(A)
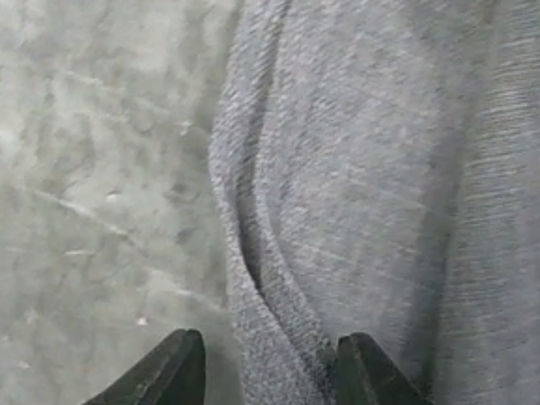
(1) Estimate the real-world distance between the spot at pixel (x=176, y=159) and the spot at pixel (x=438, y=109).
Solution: About 51 millimeters
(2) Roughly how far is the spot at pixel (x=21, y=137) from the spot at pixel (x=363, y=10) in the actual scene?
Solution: About 68 millimeters
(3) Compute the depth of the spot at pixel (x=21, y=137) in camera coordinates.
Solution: About 152 millimeters
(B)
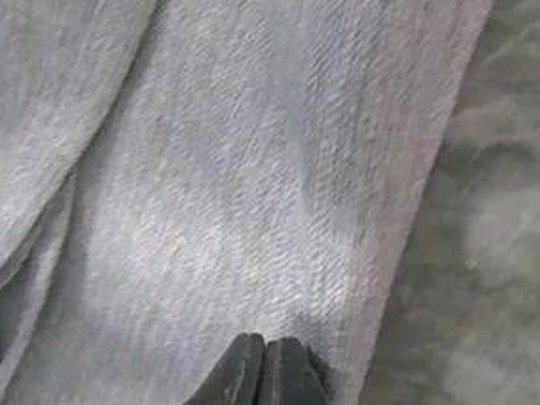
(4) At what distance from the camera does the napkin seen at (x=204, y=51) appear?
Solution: About 161 millimeters
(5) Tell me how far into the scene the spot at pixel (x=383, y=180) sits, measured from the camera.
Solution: About 132 millimeters
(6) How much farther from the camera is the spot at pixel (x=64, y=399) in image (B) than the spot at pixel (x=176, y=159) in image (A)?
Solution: 38 millimeters
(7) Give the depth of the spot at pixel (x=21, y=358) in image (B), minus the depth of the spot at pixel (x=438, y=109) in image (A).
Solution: 39 millimeters
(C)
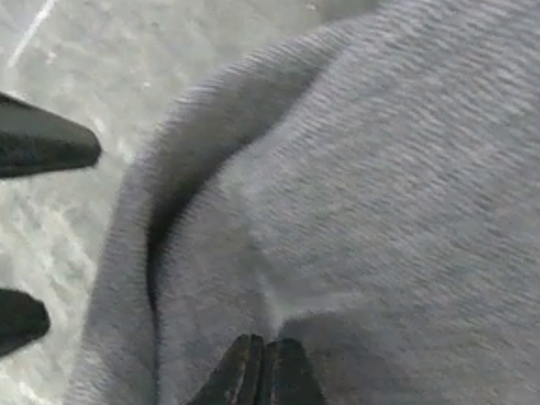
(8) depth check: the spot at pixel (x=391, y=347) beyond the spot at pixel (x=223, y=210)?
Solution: No
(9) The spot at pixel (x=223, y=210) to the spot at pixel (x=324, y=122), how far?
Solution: About 30 millimeters
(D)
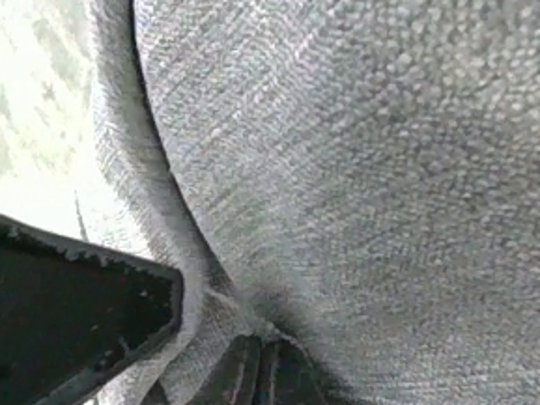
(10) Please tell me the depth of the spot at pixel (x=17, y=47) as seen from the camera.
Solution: About 242 millimeters
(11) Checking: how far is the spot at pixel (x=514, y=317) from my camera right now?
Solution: About 91 millimeters
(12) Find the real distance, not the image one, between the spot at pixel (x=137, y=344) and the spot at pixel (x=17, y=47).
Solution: About 135 millimeters
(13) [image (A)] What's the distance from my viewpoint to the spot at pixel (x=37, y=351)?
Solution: About 158 millimeters
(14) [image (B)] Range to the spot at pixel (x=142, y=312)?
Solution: About 176 millimeters
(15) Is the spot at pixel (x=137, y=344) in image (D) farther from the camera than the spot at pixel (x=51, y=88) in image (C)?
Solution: No
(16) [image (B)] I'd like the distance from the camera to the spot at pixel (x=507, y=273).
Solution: About 132 millimeters
